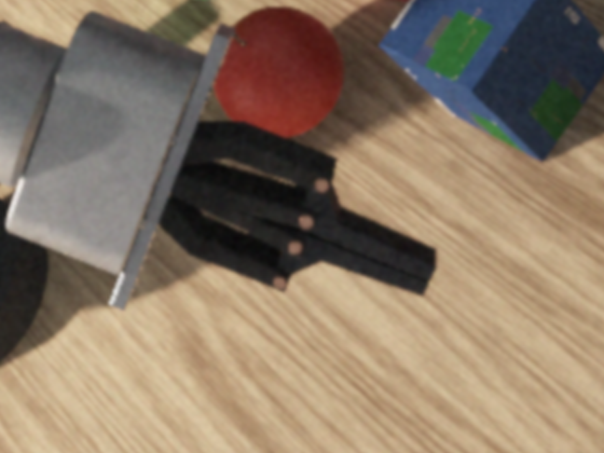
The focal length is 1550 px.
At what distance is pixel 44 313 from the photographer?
2.843ft

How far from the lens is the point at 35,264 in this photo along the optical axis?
0.863 meters

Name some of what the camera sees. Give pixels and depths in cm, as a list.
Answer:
- box (499, 46): 68.0 cm

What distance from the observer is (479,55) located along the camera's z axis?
684 millimetres

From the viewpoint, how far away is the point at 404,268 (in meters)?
0.562

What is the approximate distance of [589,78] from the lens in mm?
732
